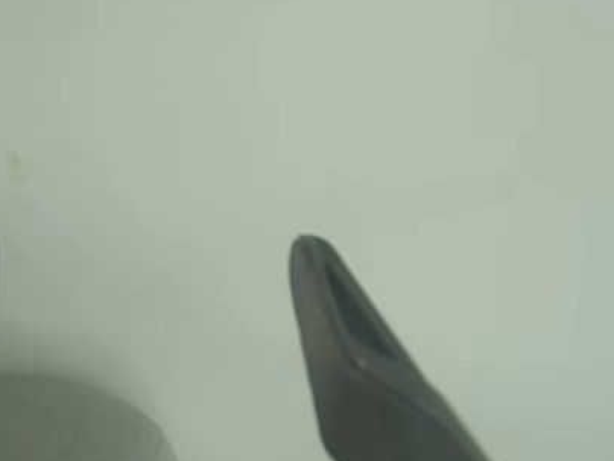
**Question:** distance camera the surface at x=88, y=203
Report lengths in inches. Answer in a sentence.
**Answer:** The camera sees the surface at x=88, y=203 at a depth of 27.1in.

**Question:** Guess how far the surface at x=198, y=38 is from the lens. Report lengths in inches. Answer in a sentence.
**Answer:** The surface at x=198, y=38 has a depth from the camera of 24.0in.

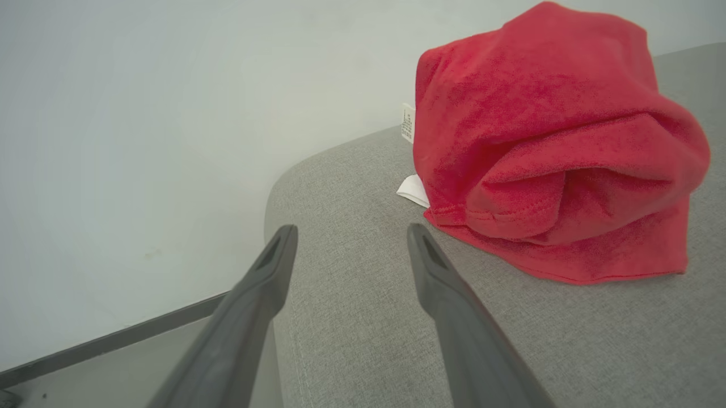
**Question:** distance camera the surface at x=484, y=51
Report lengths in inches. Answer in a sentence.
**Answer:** The camera sees the surface at x=484, y=51 at a depth of 5.3in.

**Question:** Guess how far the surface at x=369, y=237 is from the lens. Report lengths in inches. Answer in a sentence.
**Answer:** The surface at x=369, y=237 has a depth from the camera of 9.2in.

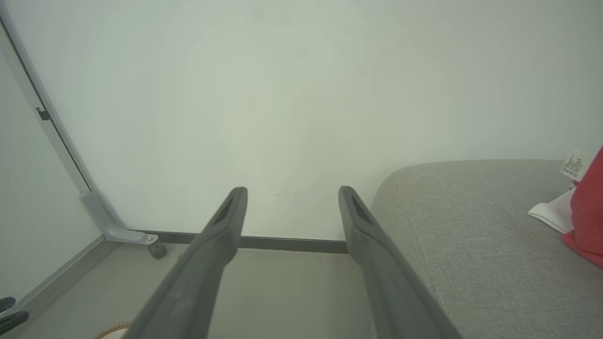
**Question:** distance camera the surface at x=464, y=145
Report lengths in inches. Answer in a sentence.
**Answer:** The camera sees the surface at x=464, y=145 at a depth of 19.1in.

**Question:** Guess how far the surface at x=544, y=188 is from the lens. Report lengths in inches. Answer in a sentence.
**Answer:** The surface at x=544, y=188 has a depth from the camera of 12.1in.

